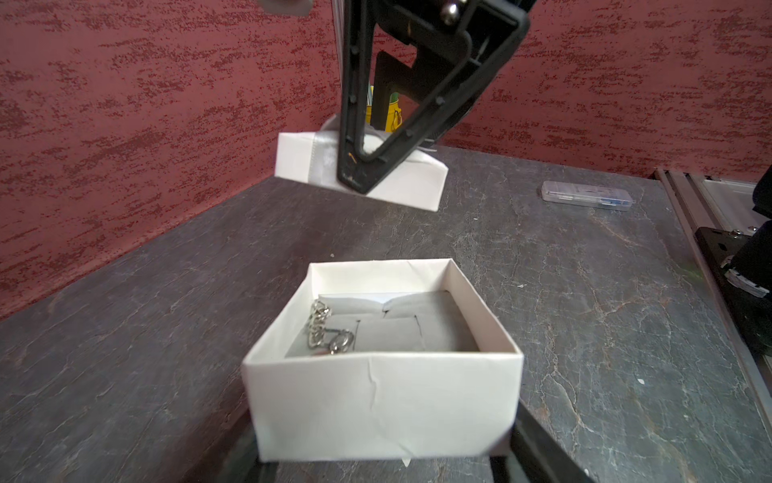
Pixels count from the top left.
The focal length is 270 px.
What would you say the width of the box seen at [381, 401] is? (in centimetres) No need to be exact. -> 7 cm
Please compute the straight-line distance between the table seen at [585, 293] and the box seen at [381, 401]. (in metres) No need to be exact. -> 0.34 m
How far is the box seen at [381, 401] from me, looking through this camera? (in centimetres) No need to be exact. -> 7 cm
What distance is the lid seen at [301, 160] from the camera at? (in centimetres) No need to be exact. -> 13 cm
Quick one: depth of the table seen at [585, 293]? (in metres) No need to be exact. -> 0.32 m
